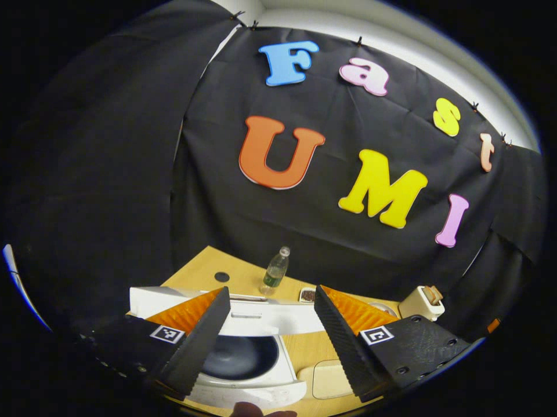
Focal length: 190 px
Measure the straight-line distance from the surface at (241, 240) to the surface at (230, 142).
approx. 18.4in

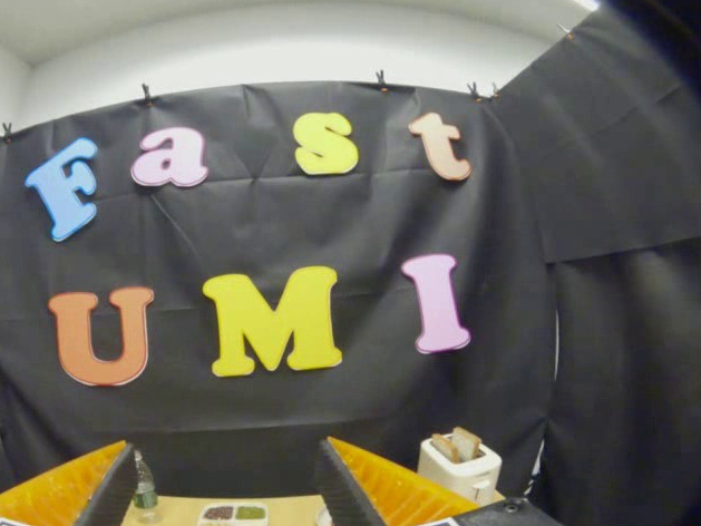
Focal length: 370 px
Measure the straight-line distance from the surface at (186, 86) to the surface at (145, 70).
approx. 12.4in

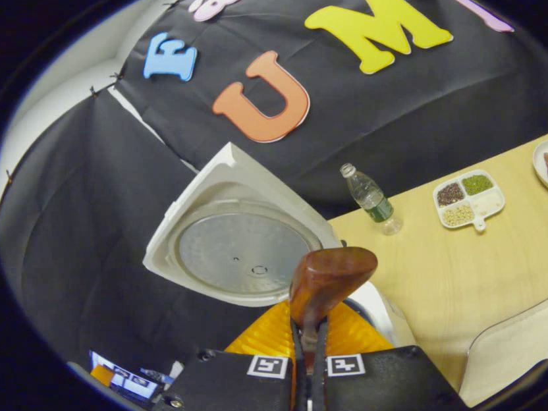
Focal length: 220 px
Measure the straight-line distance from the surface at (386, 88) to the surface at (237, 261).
approx. 24.9in

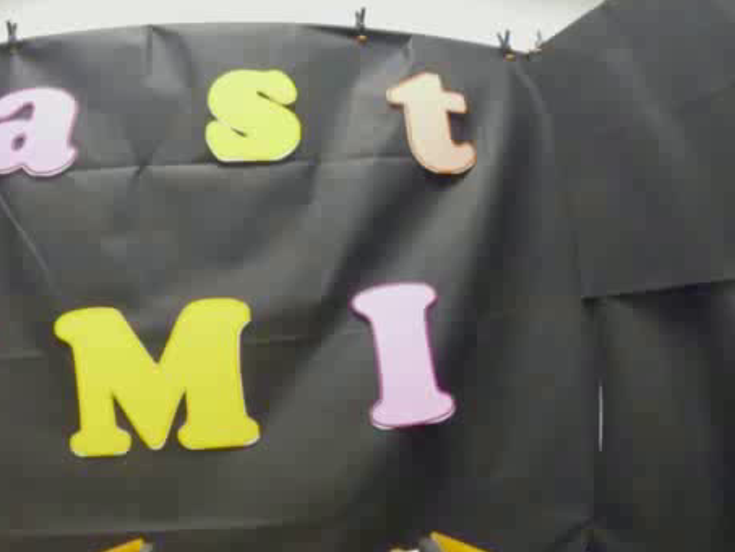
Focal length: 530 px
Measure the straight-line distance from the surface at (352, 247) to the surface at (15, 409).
approx. 30.3in

